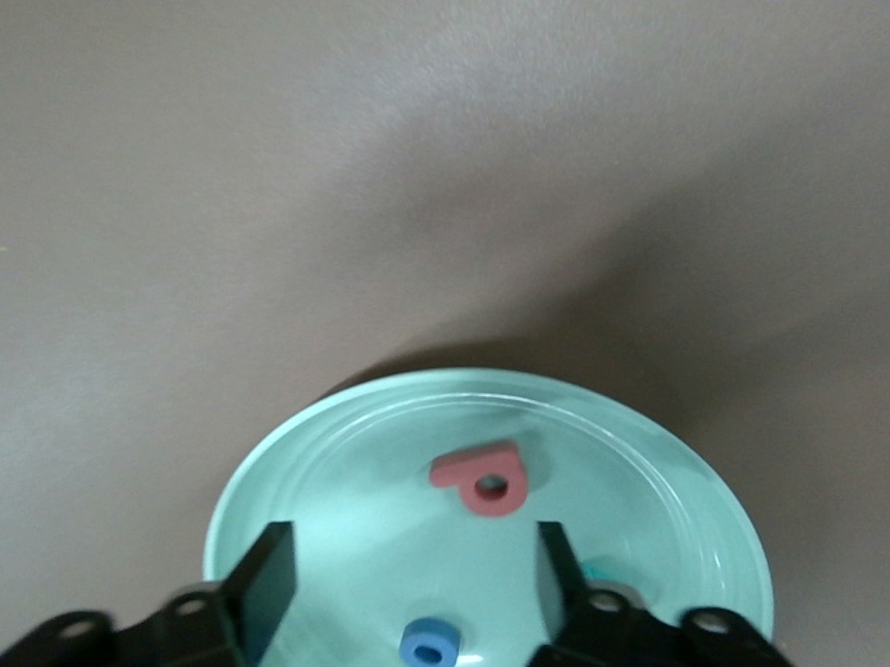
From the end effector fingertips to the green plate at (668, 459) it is 8 centimetres.
